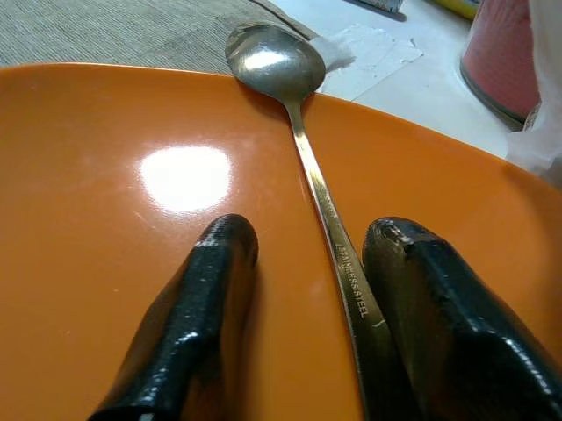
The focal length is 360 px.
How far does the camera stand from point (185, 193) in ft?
0.383

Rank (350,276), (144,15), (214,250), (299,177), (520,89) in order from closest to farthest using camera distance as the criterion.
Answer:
(214,250) → (350,276) → (299,177) → (520,89) → (144,15)

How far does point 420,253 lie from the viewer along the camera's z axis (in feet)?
0.237

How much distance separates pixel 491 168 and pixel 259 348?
0.371 feet

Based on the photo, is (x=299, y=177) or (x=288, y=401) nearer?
(x=288, y=401)

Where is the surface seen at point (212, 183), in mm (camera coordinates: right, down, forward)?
(-23, -8, 120)

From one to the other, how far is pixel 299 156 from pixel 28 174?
0.089 metres

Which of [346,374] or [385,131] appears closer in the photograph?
[346,374]

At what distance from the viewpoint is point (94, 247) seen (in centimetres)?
10.2

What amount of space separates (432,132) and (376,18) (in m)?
0.114

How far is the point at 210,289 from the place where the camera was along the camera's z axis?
0.064 metres

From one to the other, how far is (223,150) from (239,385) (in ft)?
0.257

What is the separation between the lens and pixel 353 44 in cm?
19.9

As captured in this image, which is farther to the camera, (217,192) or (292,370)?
(217,192)

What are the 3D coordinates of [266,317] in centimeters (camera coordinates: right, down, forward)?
(-0.3, 2.9, 9.3)

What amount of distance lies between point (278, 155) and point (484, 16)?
132 mm

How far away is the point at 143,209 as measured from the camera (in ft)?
0.366

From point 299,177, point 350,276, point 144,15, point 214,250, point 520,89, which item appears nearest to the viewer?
point 214,250

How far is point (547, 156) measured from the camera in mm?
116

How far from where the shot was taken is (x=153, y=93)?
13.9cm

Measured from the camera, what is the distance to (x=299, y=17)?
0.206m

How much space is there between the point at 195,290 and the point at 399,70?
174 millimetres

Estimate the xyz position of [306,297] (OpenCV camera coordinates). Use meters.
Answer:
(0.007, 0.025, 0.097)
